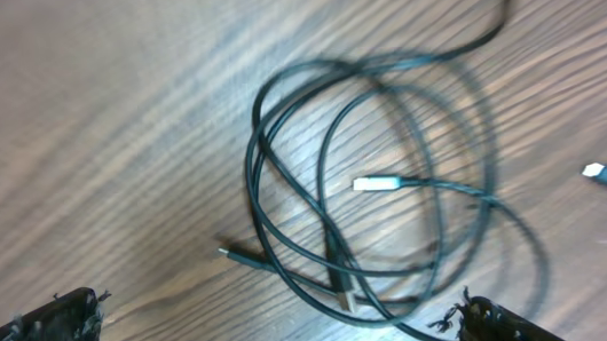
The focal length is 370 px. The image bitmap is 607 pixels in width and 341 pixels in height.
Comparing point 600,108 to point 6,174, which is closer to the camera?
point 6,174

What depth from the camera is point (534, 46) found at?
0.877ft

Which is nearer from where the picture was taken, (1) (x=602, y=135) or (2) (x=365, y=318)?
(2) (x=365, y=318)

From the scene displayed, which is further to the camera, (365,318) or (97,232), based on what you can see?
(365,318)

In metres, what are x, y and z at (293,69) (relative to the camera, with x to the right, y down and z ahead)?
(-0.007, -0.066, 0.246)

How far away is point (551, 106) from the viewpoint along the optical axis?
26.9 centimetres

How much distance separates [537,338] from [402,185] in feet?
0.597

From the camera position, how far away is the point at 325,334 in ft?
0.812

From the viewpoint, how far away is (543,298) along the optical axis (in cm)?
26.7

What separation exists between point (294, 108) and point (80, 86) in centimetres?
13.7

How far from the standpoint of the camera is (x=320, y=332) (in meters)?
0.247

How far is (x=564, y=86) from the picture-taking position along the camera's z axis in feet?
0.886

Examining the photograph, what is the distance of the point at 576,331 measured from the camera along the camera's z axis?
0.270 meters

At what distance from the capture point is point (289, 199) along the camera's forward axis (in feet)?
0.804

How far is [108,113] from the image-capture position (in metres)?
0.231

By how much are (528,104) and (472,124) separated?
4.4cm

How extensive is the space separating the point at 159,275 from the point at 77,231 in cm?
5.9

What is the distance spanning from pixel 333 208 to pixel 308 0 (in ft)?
0.455

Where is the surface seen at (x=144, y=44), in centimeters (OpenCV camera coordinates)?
(-10.2, -8.1, 23.4)

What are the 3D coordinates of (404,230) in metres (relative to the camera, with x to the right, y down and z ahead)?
(0.068, 0.041, 0.255)

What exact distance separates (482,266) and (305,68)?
0.183 m
